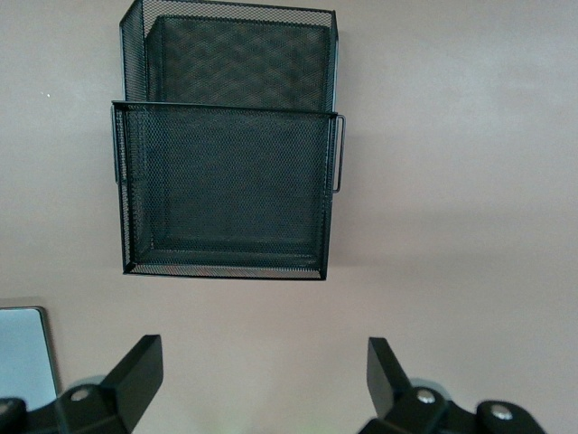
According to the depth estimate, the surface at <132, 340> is 59.8 cm from the camera.
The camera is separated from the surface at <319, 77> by 51.8 cm.
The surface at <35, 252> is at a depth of 55.9 cm.
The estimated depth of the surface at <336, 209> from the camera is 56.2 cm.
